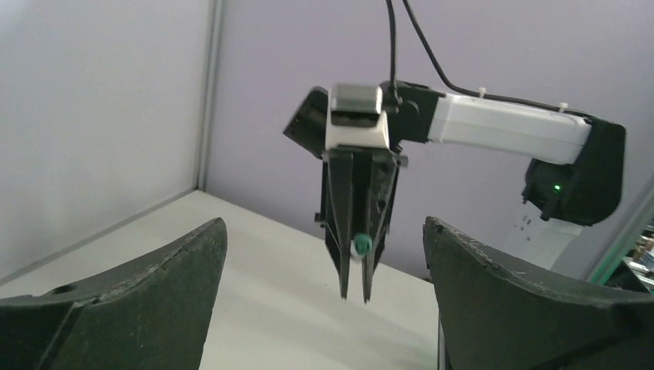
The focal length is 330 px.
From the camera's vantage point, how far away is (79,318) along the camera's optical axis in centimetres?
6.1

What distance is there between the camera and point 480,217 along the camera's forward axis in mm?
791

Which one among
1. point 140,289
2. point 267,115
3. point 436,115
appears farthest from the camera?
point 267,115

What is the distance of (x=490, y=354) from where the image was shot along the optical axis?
0.292 ft

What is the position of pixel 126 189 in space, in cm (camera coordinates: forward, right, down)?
(73.5, -45.2, 0.7)

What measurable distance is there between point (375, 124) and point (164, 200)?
2.448ft

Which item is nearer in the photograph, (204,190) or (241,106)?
(241,106)

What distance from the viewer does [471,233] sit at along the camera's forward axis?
811mm

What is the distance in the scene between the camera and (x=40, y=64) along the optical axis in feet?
1.635

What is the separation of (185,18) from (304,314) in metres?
0.686

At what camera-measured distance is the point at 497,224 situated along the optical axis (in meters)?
0.786

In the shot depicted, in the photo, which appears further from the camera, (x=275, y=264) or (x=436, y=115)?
(x=275, y=264)

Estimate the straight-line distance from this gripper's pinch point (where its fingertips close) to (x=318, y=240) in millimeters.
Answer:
732

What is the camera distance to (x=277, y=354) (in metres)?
0.536

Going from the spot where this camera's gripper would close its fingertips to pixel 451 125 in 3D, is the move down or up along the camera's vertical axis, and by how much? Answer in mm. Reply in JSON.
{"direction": "up", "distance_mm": 85}

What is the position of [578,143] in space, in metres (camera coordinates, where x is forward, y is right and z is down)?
(0.370, 0.281, -0.048)

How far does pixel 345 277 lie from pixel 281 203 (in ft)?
2.217

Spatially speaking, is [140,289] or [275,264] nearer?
[140,289]

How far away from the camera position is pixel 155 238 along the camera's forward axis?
0.716m

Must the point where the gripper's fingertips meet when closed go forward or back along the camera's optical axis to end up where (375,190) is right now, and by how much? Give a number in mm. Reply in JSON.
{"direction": "forward", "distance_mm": 145}

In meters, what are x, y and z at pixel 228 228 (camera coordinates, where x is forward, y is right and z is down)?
(0.819, -0.247, 0.105)

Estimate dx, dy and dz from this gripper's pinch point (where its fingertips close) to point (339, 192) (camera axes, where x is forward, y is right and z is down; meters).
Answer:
(0.145, 0.011, -0.012)

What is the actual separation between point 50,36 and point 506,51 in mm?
804

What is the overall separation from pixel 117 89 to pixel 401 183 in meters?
0.643

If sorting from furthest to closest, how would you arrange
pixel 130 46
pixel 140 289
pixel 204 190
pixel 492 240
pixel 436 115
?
pixel 204 190
pixel 492 240
pixel 130 46
pixel 436 115
pixel 140 289

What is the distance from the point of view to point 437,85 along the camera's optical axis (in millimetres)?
723

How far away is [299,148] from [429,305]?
494 millimetres
